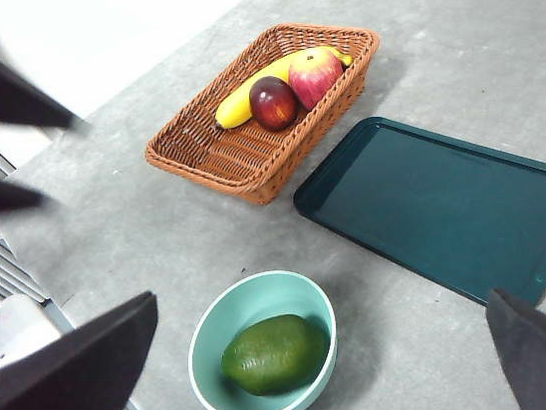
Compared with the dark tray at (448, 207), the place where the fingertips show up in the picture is lower.
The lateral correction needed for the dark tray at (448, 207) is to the right.
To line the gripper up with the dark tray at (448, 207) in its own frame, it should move 12 cm to the right and 10 cm down.
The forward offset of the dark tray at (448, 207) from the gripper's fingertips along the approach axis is 30 cm.
